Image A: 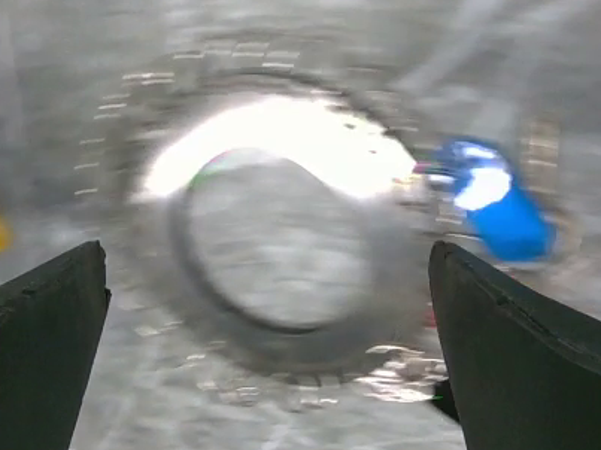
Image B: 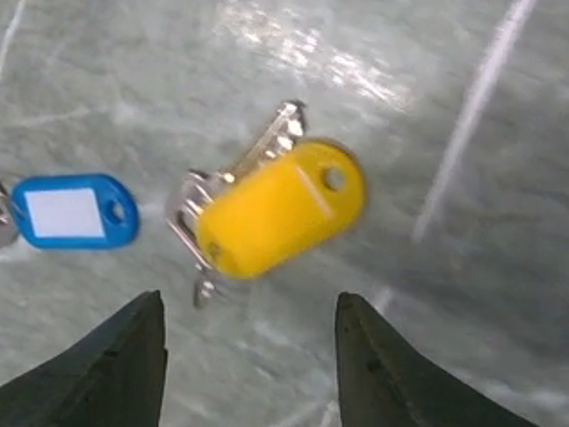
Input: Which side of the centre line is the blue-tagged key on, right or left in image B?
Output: Left
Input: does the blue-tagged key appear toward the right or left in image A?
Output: Right
